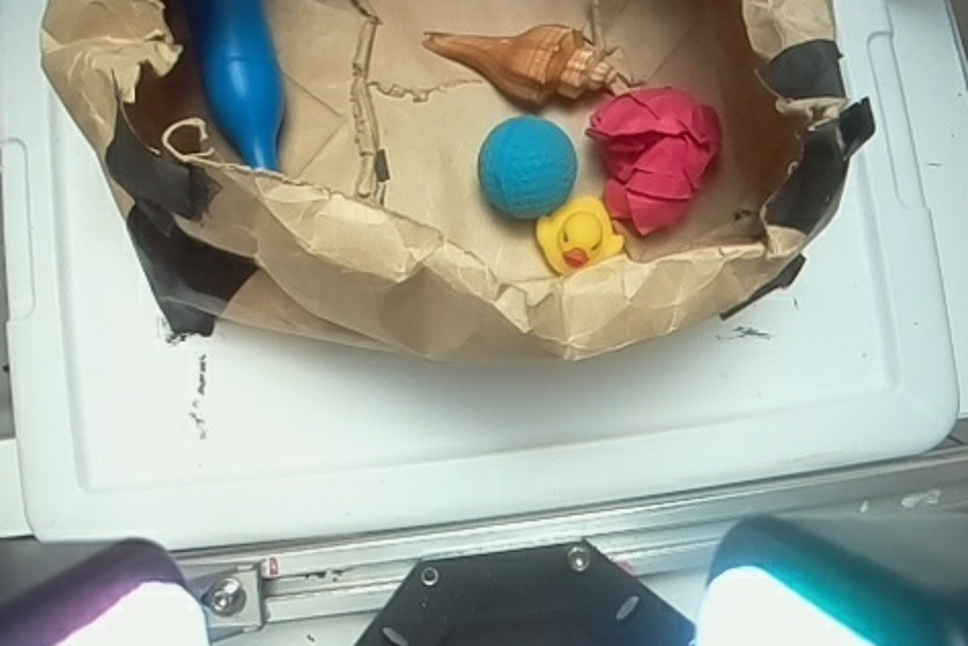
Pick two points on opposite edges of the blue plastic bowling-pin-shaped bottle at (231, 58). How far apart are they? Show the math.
True size ≈ 3.3 cm
Edges: (199, 65), (275, 49)
Size in pixels = √((275 - 199)² + (65 - 49)²) = 78 px
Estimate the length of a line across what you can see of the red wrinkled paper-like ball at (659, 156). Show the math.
True size ≈ 4.7 cm
Edges: (605, 172), (720, 139)
Size in pixels = √((720 - 605)² + (172 - 139)²) = 120 px
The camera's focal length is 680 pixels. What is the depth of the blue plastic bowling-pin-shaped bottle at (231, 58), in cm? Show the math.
Distance = focal length × true size / size in pixels = 680 × 3.3 / 78 = 28.8 cm
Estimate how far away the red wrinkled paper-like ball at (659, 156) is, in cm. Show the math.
Distance = focal length × true size / size in pixels = 680 × 4.7 / 120 = 26.6 cm
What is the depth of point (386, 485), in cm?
30.5
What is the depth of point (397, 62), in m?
0.304
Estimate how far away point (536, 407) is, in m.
0.305
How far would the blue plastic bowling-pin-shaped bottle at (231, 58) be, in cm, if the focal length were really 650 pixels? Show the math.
Distance = focal length × true size / size in pixels = 650 × 3.3 / 78 = 27.5 cm
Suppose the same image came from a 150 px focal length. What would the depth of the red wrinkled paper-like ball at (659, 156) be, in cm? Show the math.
Distance = focal length × true size / size in pixels = 150 × 4.7 / 120 = 5.9 cm
